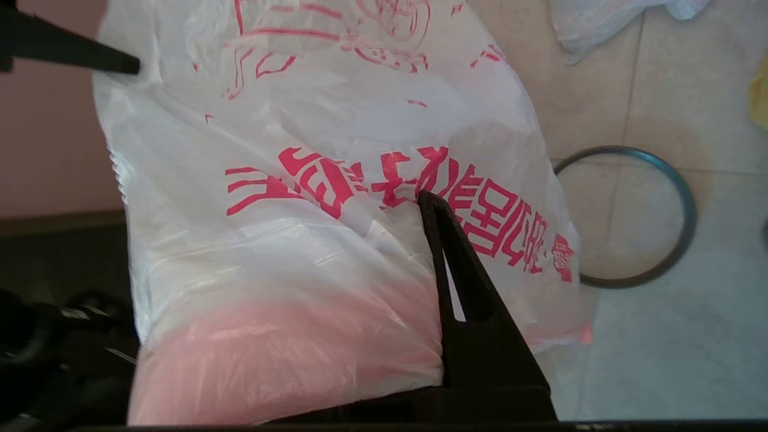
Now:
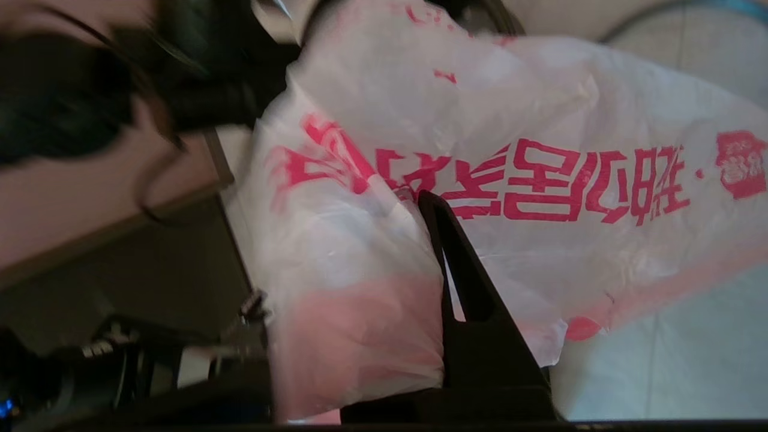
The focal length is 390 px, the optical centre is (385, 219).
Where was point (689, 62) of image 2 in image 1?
[622, 195]
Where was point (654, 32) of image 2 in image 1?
[600, 168]
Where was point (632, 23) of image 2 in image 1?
[586, 158]
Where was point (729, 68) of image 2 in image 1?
[648, 206]
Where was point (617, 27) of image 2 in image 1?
[575, 159]
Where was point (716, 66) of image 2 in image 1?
[640, 202]
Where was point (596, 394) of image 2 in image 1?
out of view
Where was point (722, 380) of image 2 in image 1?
out of view
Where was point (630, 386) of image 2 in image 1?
out of view
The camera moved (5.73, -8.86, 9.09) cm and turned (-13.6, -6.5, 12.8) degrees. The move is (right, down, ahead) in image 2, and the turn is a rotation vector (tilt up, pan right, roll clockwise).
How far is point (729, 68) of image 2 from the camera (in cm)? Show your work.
Match in image 1: (648, 206)
Lens distortion: small
Corrected for the turn = (648, 206) rotated by (13.6, 6.5, -12.8) degrees = (714, 32)
Disparity in y = 32 - 68 = -36 px
Pixels from centre = 32 - 219 = -187 px
Depth = (focal length × move down - pixels from centre × move ahead) / disparity = (390 × (-8.86) - (-187) × 9.09) / (-36) = (-3455.4 - (-1699.83)) / (-36) = -1755.57 / (-36) = 48.8 cm
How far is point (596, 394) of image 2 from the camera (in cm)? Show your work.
Match in image 1: out of view, so can't triangulate
Depth by eye ≈ 77.0 cm
